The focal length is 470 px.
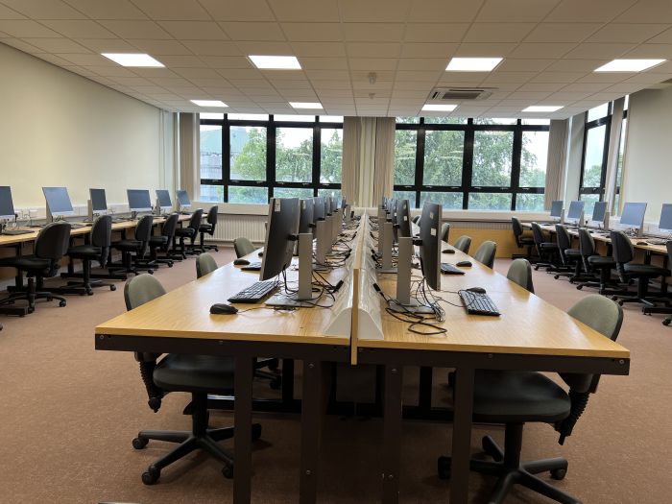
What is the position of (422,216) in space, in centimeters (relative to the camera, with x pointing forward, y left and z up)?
(235, -44, 18)

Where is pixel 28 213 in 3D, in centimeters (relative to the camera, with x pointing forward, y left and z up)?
(570, 376, 47)

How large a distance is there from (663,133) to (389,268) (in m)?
5.98

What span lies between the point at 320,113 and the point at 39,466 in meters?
8.13

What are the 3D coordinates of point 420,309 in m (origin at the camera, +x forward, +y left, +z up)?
(2.04, -0.37, -0.25)

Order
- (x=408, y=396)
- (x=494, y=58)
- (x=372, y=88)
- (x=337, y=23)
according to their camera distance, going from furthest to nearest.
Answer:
(x=372, y=88)
(x=494, y=58)
(x=337, y=23)
(x=408, y=396)

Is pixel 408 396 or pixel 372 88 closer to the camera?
pixel 408 396

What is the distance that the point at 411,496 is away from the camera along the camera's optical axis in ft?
6.13

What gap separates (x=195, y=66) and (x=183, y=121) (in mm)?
4189

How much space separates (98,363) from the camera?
3252mm

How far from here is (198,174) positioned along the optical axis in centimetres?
1021

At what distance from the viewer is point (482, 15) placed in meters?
4.09

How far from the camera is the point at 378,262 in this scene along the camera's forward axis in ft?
11.0

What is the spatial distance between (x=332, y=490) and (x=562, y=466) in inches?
39.3

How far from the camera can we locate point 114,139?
771 cm

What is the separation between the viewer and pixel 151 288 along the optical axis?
7.38ft

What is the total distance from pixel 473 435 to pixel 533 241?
7455 millimetres

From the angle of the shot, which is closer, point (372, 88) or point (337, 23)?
point (337, 23)

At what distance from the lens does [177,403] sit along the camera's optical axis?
8.71 ft

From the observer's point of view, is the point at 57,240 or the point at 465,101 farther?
the point at 465,101

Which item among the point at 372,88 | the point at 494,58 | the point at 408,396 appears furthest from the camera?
the point at 372,88

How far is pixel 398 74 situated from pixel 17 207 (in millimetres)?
5011

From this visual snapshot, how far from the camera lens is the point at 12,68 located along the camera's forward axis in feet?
17.9
